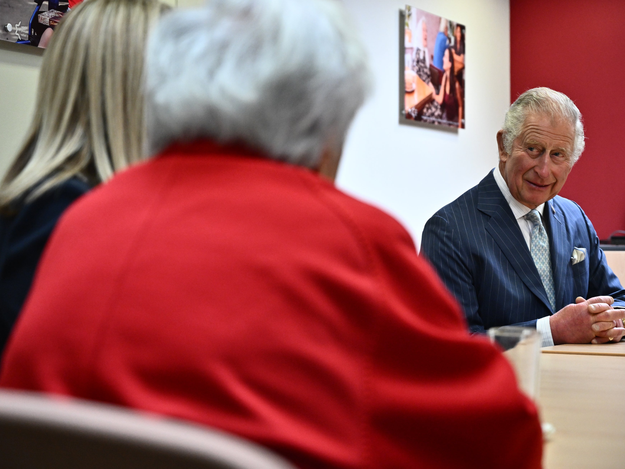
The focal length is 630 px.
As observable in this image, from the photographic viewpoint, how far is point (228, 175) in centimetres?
63

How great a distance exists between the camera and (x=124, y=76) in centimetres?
105

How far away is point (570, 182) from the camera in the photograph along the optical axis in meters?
4.96

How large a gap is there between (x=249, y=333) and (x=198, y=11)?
38 centimetres

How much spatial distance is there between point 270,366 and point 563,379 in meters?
1.04

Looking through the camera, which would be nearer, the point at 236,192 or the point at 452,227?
the point at 236,192

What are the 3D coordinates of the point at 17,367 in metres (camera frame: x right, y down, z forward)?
(-0.28, 0.13, 0.60)

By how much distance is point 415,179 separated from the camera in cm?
416

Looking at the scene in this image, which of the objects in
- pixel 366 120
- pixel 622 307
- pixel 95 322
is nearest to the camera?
pixel 95 322

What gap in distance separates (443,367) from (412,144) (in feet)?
11.8

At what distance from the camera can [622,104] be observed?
4.79 meters

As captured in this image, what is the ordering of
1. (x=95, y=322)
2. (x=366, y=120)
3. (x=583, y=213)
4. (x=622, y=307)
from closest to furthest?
(x=95, y=322) → (x=622, y=307) → (x=583, y=213) → (x=366, y=120)

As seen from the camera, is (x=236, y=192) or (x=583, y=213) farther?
(x=583, y=213)

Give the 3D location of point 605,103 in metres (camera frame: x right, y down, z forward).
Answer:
(2.23, -0.99, 4.85)

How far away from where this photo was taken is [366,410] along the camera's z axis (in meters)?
0.58

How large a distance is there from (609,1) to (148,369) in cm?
527

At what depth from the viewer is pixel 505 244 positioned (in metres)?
2.26

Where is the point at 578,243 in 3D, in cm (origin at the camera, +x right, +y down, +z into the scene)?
(103, 4, 247)

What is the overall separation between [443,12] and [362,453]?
4291 mm

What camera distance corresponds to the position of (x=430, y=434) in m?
0.63

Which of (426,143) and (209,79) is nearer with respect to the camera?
(209,79)

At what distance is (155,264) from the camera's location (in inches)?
22.6

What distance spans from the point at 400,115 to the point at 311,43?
347cm
